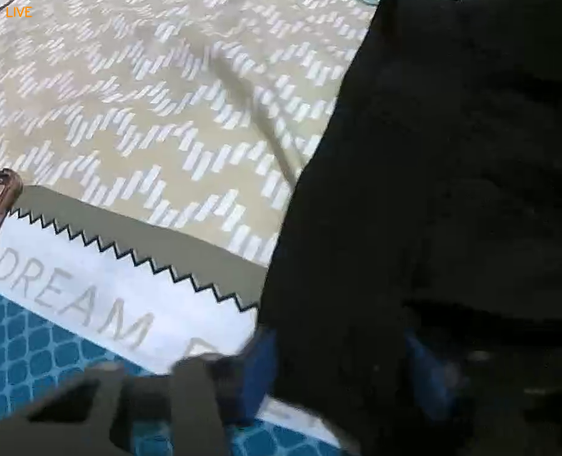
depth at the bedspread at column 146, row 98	25.0 centimeters
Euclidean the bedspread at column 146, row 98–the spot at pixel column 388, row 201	15.5 centimeters
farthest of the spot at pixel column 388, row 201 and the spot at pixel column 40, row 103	the spot at pixel column 40, row 103
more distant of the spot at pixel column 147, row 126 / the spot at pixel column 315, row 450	the spot at pixel column 147, row 126
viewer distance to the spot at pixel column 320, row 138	22.0 centimeters
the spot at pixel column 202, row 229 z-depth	19.5 centimeters
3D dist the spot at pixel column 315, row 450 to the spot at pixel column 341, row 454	0.8 centimeters
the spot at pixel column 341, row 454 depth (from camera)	13.4 centimeters
